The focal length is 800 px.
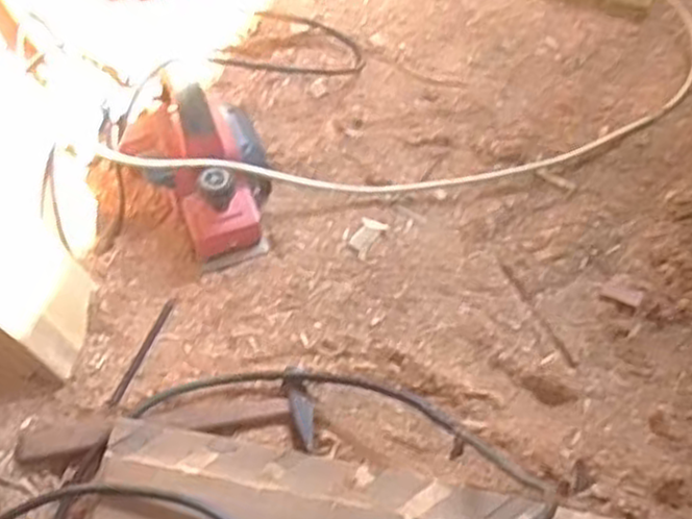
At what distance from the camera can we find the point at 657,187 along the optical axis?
3.273ft

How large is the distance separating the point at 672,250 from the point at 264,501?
554 mm

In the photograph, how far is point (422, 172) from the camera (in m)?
1.003

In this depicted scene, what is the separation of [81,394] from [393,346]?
325 mm

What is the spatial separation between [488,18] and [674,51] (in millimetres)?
269

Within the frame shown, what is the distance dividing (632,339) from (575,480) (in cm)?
18.5

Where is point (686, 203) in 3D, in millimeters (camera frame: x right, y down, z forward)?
(411, -68, 987)

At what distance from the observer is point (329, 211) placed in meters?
0.954

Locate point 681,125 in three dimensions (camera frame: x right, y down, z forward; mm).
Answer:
(434, -174, 1058)

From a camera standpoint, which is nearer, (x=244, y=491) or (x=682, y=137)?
(x=244, y=491)

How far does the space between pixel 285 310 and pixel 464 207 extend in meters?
0.256

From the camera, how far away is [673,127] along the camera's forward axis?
1053 millimetres

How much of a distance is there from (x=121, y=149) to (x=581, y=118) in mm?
584

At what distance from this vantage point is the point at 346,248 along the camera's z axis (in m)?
0.918

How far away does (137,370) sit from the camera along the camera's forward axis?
2.718 feet

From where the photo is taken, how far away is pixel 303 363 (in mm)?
842

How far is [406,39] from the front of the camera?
112.4cm

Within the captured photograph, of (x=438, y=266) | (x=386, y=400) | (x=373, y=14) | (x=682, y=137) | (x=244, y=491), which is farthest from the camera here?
(x=373, y=14)

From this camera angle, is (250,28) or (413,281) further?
(250,28)

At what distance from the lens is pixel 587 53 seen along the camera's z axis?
1.137 meters

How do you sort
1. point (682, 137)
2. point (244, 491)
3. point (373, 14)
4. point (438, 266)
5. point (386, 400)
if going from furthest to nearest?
point (373, 14), point (682, 137), point (438, 266), point (386, 400), point (244, 491)

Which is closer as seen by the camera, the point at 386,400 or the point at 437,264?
the point at 386,400

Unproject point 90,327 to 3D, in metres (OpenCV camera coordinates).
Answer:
(-0.268, 0.072, 0.834)
